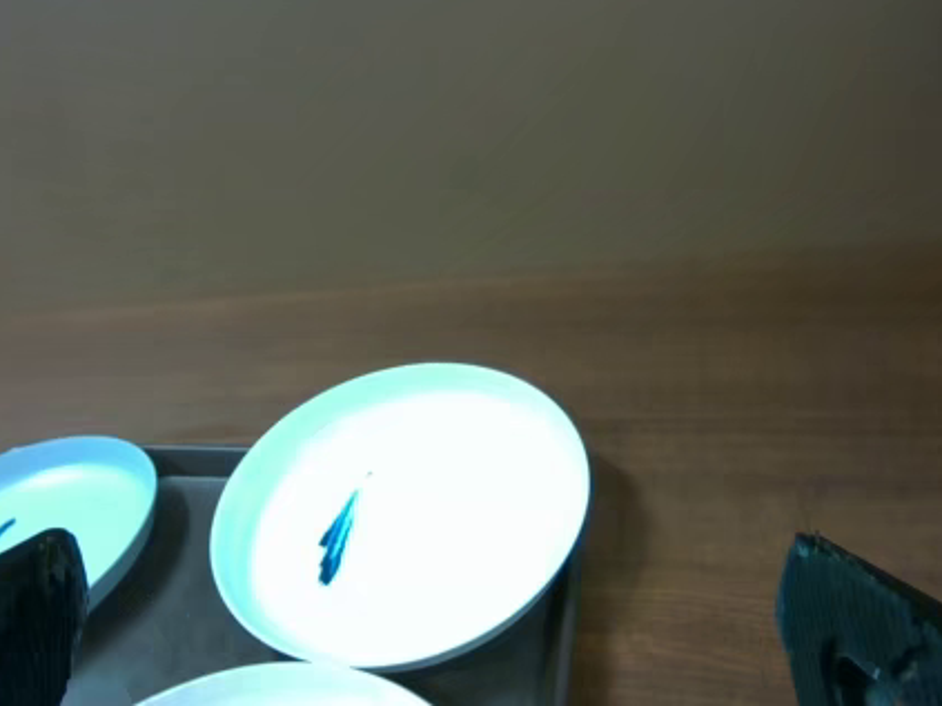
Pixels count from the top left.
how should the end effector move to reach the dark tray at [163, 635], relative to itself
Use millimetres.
left: 125 mm; down: 207 mm; forward: 165 mm
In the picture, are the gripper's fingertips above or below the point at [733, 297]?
below
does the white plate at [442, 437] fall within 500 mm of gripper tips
yep
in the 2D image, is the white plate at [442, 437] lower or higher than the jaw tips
higher
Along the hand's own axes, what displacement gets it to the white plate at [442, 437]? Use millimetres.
right: 4 mm; down: 162 mm; forward: 260 mm
